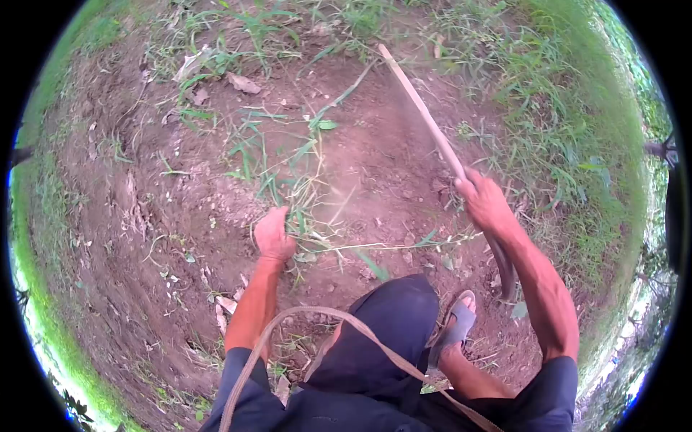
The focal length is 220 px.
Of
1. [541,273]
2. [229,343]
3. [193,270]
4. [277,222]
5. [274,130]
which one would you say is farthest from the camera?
[193,270]

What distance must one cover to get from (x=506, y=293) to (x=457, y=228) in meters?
0.30

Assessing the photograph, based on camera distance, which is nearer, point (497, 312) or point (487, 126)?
point (487, 126)

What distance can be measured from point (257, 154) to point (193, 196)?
0.633 ft

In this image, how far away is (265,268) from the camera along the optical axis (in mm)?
437

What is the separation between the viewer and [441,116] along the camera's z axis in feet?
1.63

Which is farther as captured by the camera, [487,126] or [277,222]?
[487,126]

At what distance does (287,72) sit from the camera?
46.2cm

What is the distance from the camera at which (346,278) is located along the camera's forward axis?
20.01 inches

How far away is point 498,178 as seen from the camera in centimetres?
55.9

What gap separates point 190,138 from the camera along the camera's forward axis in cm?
45.5

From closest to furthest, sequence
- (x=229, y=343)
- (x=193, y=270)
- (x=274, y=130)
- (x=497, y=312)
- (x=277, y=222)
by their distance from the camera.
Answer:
(x=229, y=343), (x=277, y=222), (x=274, y=130), (x=193, y=270), (x=497, y=312)

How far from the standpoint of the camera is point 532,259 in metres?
0.23

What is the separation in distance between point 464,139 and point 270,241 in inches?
21.89

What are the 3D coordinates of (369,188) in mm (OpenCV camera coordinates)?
(55, -68, 513)

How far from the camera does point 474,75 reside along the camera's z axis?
48.5 centimetres

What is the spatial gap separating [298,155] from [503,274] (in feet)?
1.38

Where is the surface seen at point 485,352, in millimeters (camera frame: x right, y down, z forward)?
(547, 528, 624)

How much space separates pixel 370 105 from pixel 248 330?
0.54 metres

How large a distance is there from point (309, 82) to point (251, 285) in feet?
1.59

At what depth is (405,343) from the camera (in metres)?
0.32

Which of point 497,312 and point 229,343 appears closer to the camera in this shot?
point 229,343

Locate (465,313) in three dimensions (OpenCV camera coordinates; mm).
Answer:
(348, 278, 539)
